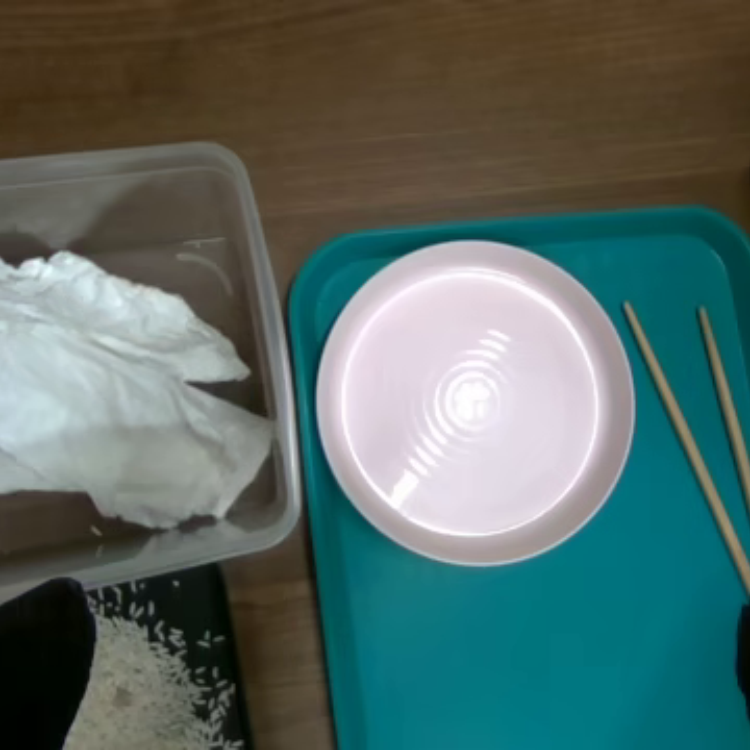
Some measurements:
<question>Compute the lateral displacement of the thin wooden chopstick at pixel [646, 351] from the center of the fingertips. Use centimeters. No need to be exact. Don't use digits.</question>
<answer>Fifteen centimetres right</answer>
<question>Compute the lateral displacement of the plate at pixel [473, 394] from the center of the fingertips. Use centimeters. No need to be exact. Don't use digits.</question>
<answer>Three centimetres right</answer>
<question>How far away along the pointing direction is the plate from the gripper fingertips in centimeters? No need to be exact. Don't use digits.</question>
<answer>Twenty-nine centimetres</answer>
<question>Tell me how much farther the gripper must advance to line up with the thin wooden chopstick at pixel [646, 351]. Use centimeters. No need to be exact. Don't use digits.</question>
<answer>Thirty-two centimetres</answer>
